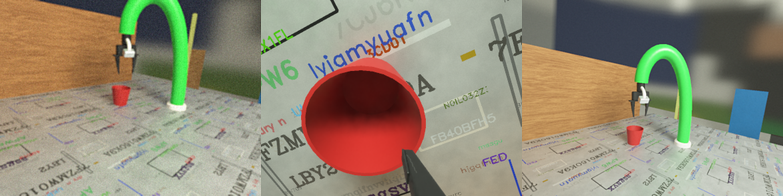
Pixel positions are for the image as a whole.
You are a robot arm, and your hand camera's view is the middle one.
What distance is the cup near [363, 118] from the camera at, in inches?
Looking through the camera, the cup near [363, 118] is about 9.6 inches away.
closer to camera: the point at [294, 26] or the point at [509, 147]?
For the point at [294, 26] versus the point at [509, 147], closer to the camera is the point at [294, 26].
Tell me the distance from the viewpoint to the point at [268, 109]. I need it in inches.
Seen from the camera, the point at [268, 109] lies at a depth of 10.0 inches.
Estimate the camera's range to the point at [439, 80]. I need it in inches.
The depth at the point at [439, 80] is 9.6 inches.
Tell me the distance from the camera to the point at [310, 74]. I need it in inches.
The distance from the camera to the point at [310, 74] is 9.4 inches.
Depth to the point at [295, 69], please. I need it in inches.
Judging by eye, the point at [295, 69] is 9.3 inches from the camera.
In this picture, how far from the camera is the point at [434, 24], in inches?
In camera coordinates, the point at [434, 24] has a depth of 8.8 inches.
